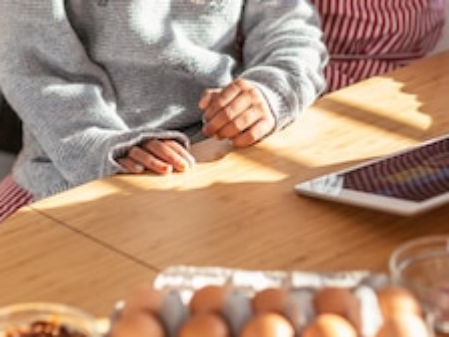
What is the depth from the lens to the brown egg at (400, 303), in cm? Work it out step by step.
Edges: (378, 302), (419, 304)
True size across the view ≈ 2.7 cm
Size in pixels = √((419 - 378)² + (304 - 302)²) = 41 px
Focal length ≈ 1680 px
Depth = focal length · true size / size in pixels = 1680 · 2.7 / 41 = 110.6 cm
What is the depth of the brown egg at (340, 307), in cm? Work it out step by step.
Edges: (313, 306), (360, 306)
True size across the view ≈ 3.1 cm
Size in pixels = 360 - 313 = 47 px
Depth = focal length · true size / size in pixels = 1680 · 3.1 / 47 = 110.8 cm
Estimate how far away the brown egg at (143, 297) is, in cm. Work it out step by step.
Edges: (123, 300), (162, 300)
True size across the view ≈ 2.6 cm
Size in pixels = 162 - 123 = 39 px
Depth = focal length · true size / size in pixels = 1680 · 2.6 / 39 = 112.0 cm
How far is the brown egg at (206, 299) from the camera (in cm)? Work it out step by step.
Edges: (190, 300), (226, 300)
True size across the view ≈ 2.4 cm
Size in pixels = 226 - 190 = 36 px
Depth = focal length · true size / size in pixels = 1680 · 2.4 / 36 = 112.0 cm
